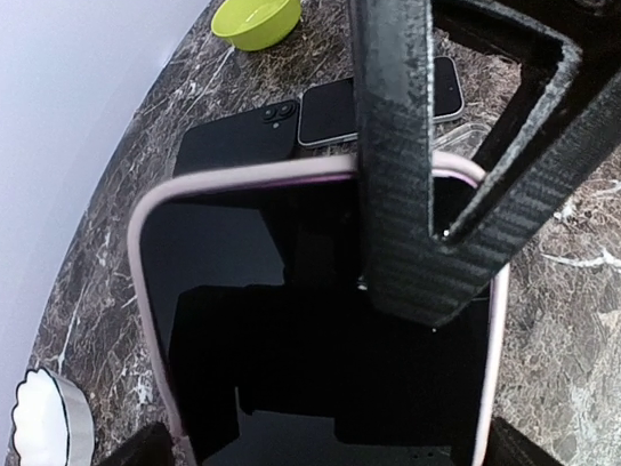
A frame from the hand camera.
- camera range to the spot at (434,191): 6 centimetres
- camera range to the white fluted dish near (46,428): 34 centimetres
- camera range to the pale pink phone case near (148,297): 8 centimetres
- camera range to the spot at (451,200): 6 centimetres
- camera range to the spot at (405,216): 6 centimetres
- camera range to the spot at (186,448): 9 centimetres
